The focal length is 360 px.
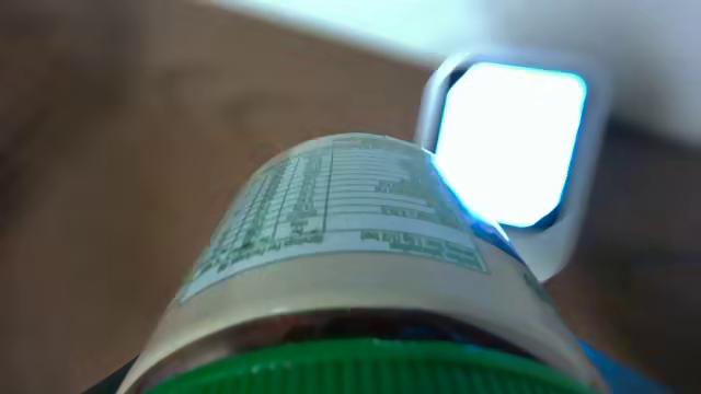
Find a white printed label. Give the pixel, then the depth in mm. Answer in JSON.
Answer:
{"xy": [351, 236], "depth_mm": 61}

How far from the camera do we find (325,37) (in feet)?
1.07

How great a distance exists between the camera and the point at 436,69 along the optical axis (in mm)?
298

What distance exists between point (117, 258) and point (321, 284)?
29.8cm

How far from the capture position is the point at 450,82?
0.19 meters

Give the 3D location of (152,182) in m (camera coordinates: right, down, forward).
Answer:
(-0.167, -0.011, 0.304)

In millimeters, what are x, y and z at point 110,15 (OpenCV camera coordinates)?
(-253, -192, 375)

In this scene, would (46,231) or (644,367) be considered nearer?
(644,367)

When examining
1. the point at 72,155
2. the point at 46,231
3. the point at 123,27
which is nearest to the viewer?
the point at 46,231

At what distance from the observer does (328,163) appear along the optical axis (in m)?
0.09

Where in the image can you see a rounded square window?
(509, 138)

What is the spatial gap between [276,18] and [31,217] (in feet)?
0.93

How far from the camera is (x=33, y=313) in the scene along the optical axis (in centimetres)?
28.2

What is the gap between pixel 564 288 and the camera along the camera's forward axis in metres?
0.23

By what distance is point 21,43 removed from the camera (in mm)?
381

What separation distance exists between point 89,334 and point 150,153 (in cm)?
15.2

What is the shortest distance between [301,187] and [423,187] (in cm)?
2.7

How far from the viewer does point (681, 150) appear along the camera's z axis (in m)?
0.25

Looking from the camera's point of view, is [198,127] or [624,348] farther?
[198,127]
